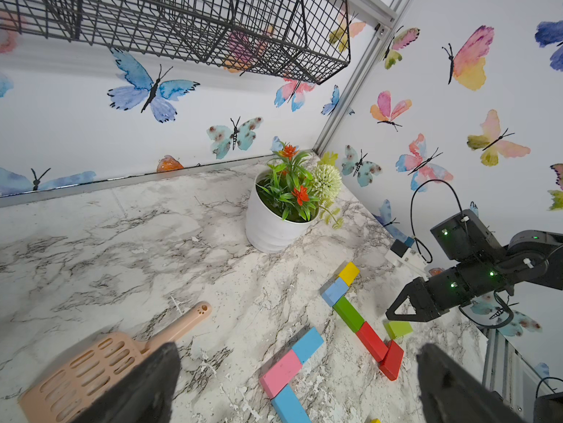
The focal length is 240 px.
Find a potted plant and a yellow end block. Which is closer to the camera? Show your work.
Potted plant: at (292, 193), depth ≈ 38.8 cm
Yellow end block: at (348, 274), depth ≈ 53.4 cm
Compare the depths: 38.8 < 53.4
Answer: potted plant
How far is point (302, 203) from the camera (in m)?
0.40
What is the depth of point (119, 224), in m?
0.39
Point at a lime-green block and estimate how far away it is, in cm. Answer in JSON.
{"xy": [343, 307], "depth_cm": 47.2}
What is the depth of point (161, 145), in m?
0.48
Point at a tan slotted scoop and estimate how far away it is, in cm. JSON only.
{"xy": [93, 371], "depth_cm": 25.8}
